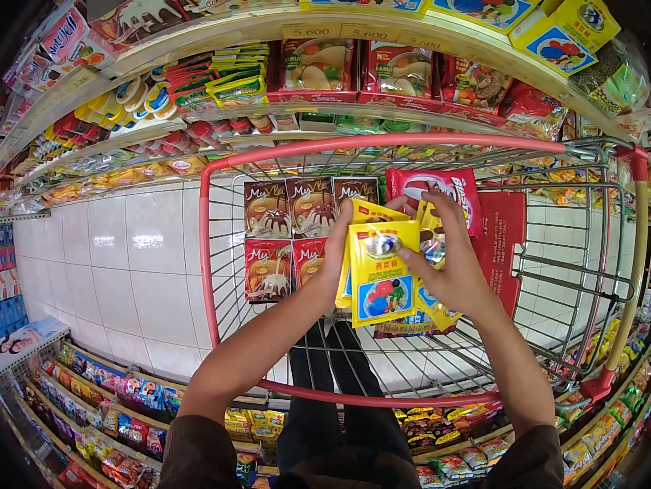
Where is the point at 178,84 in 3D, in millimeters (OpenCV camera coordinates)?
(-232, -245, 278)

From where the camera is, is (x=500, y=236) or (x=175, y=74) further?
(x=500, y=236)

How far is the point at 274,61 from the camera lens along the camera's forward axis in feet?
1.05

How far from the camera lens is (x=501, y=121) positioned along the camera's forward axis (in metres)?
0.32

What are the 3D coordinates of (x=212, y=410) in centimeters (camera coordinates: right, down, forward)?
(-14.2, 20.3, 23.3)

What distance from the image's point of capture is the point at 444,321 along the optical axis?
45.3cm

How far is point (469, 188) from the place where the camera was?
1.466ft

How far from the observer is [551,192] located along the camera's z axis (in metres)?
0.84

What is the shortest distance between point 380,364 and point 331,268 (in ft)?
3.59

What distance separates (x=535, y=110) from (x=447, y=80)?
0.17m

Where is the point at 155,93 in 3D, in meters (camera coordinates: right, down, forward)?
(-0.287, -0.245, 0.285)

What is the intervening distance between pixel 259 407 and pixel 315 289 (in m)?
1.06

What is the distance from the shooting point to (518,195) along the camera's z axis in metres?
0.34

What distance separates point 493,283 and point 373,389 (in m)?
0.55

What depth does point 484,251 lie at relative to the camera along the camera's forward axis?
1.401ft

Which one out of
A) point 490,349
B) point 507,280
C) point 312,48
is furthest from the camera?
point 507,280

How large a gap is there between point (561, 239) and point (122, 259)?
2.86 metres

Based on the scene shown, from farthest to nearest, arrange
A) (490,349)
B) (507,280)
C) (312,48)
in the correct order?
(507,280)
(312,48)
(490,349)

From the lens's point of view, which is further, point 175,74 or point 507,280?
point 507,280

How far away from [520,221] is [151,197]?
141.9cm

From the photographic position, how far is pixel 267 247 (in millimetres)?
485

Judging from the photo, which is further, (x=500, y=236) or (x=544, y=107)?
(x=500, y=236)

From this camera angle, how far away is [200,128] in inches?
18.42
